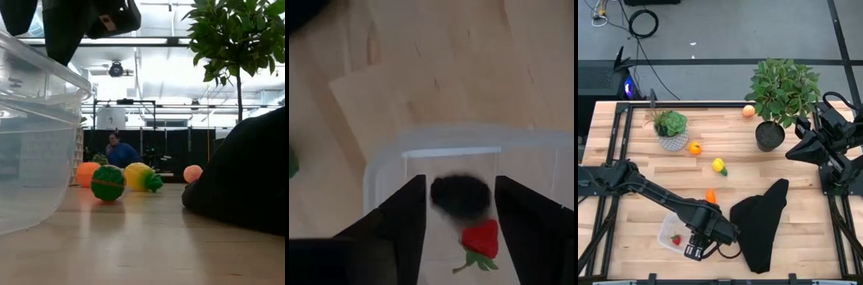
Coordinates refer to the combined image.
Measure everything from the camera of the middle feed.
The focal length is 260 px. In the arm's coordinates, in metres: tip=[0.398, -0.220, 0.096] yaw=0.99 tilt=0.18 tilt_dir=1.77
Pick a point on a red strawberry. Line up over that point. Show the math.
Red strawberry: pixel (481, 238)
Where the gripper would land: (436, 142)
Error right in the picture: about 0.042 m
Error up in the picture: about -0.093 m
Picture right, in the arm's axes = (cos(yaw), sin(yaw)) = (cos(0.99), sin(0.99)) = (0.549, 0.836)
Picture up, in the arm's axes = (-sin(yaw), cos(yaw)) = (-0.836, 0.549)
Move = error right * picture right + error up * picture up = 0.042 * (0.549, 0.836) + (-0.093) * (-0.836, 0.549) = (0.101, -0.016) m
New position = tip + move = (0.398, -0.220) + (0.101, -0.016) = (0.499, -0.236) m
Distance to move = sqrt(0.101^2 + (-0.016)^2) = 0.102 m
Lined up before the move (within 0.02 m)? 0.102 >= 0.02, so no
